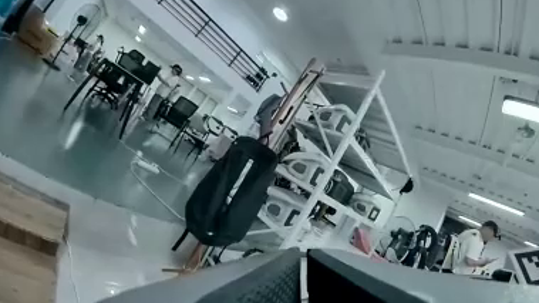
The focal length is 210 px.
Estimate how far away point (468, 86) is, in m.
2.077
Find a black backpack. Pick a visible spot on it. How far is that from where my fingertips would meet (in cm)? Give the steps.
Where the fingertips would meet: pixel (313, 242), depth ≈ 11.0 cm
Black backpack: pixel (228, 191), depth ≈ 102.3 cm
Forward = object depth − fingertip depth = 102.3 − 11.0 = 91.3 cm
Right of the fingertips ≈ -36.1 cm
Down from the fingertips ≈ 18.1 cm
Distance = √(forward² + right² + down²) = √(91.3² + (-36.1)² + 18.1²) = 99.8 cm
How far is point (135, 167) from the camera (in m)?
1.816
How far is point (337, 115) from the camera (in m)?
1.532
